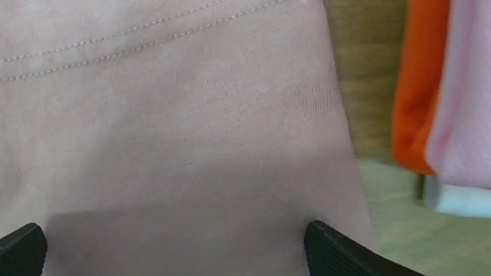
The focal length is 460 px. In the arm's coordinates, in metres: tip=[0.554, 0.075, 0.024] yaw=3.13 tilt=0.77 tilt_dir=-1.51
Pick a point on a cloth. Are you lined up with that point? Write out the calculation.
Cloth: at (144, 107)
Spot straight below the gripper: (172, 230)
Error right in the image ≈ -0.008 m
Error up in the image ≈ 0.041 m
Image right, in the arm's axes = (cos(yaw), sin(yaw)) = (cos(3.13), sin(3.13)) = (-1.000, 0.012)
Image up, in the arm's axes = (-sin(yaw), cos(yaw)) = (-0.012, -1.000)
Move = error right * image right + error up * image up = -0.008 * (-1.000, 0.012) + 0.041 * (-0.012, -1.000) = (0.008, -0.041) m
New position = tip + move = (0.554, 0.075) + (0.008, -0.041) = (0.562, 0.034) m
Distance to move = sqrt(0.008^2 + (-0.041)^2) = 0.042 m
Lined up (within 0.02 m)? 0.042 >= 0.02, so no
